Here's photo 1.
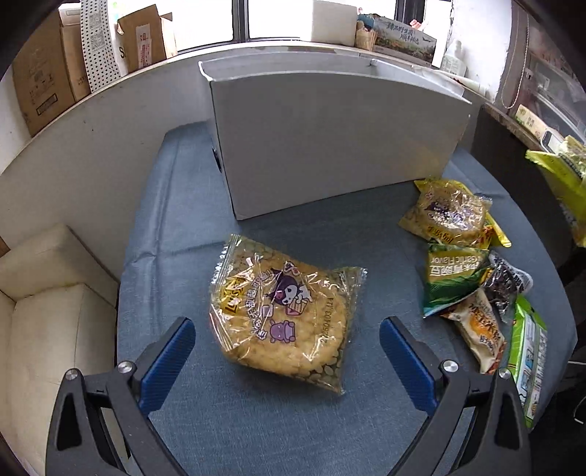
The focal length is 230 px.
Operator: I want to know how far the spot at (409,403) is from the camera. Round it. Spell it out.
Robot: eleven centimetres
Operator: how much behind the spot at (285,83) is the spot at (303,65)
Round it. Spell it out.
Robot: fourteen centimetres
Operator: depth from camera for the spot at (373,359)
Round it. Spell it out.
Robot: thirteen centimetres
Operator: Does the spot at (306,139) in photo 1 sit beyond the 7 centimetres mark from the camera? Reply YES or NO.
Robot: YES
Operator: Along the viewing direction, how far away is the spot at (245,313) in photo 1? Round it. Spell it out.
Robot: twelve centimetres
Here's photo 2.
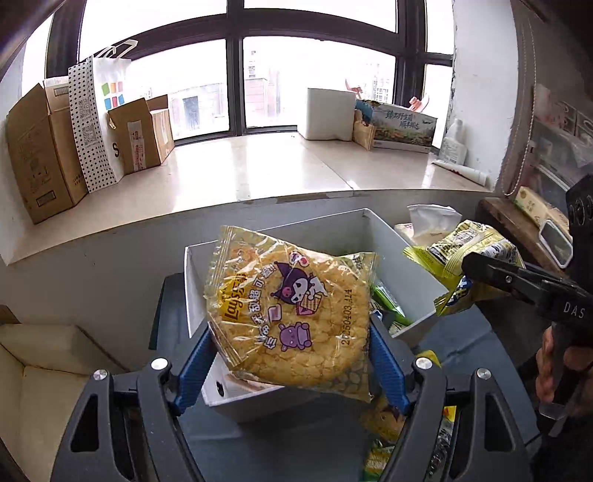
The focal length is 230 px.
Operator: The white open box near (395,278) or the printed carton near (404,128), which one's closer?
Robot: the white open box
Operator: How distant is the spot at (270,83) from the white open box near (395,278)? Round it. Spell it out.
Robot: eighty centimetres
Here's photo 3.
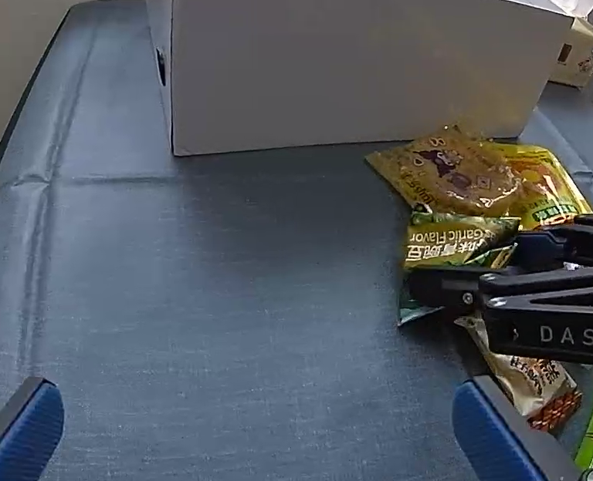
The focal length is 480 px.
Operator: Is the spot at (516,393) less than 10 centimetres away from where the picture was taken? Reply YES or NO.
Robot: NO
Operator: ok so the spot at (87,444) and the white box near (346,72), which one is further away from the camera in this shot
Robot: the white box near (346,72)
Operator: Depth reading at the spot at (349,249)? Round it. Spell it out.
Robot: twenty-six centimetres
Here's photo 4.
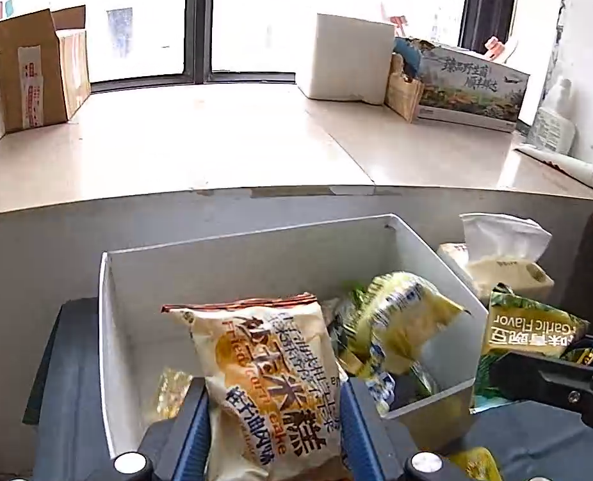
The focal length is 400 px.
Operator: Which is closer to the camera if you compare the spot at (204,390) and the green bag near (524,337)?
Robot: the spot at (204,390)
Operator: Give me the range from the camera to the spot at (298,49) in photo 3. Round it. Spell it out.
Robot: twenty-five centimetres
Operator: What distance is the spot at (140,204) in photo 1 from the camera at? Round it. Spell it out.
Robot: twenty-one centimetres
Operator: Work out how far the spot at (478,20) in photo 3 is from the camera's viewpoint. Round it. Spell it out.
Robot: twenty-six centimetres
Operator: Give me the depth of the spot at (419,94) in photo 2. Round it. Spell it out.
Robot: seventy centimetres
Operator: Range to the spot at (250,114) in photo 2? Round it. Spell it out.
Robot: seventy-four centimetres
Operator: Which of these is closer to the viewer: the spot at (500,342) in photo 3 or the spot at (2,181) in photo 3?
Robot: the spot at (500,342) in photo 3
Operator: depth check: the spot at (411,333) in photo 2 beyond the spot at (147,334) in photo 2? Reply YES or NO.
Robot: NO
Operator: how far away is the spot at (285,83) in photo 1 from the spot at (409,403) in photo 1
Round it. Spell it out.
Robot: twenty-two centimetres
